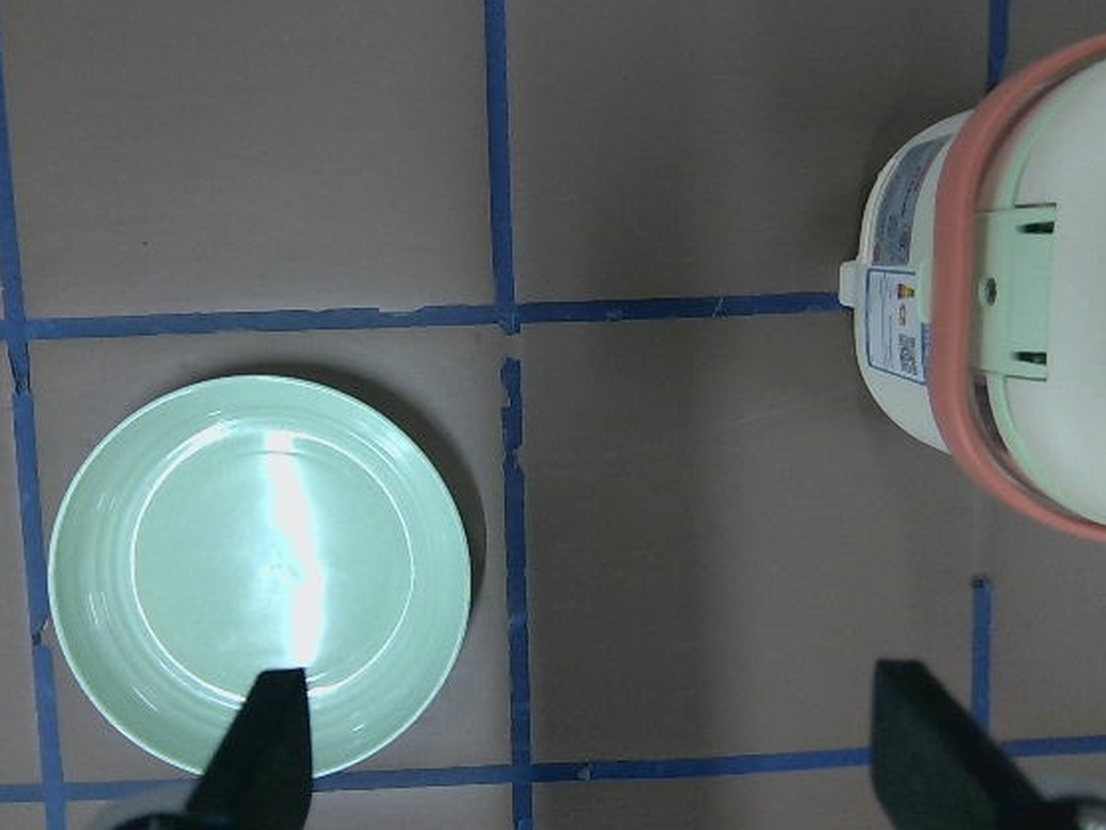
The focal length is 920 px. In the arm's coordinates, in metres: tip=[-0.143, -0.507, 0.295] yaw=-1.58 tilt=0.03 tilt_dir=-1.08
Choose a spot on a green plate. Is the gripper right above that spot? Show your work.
Green plate: at (261, 572)
Spot straight below the gripper: (522, 413)
Gap right in the image ≈ -0.134 m
Gap up in the image ≈ -0.079 m
Image right, in the arm's axes = (cos(yaw), sin(yaw)) = (cos(-1.58), sin(-1.58)) = (-0.009, -1.000)
Image up, in the arm's axes = (-sin(yaw), cos(yaw)) = (1.000, -0.009)
Move = gap right × image right + gap up × image up = -0.134 × (-0.009, -1.000) + (-0.079) × (1.000, -0.009) = (-0.078, 0.135) m
Goal = tip + move = (-0.143, -0.507) + (-0.078, 0.135) = (-0.221, -0.372) m
Distance to move = √((-0.078)² + 0.135²) = 0.156 m
Lined up (within 0.02 m)? 0.156 ≥ 0.02, so no
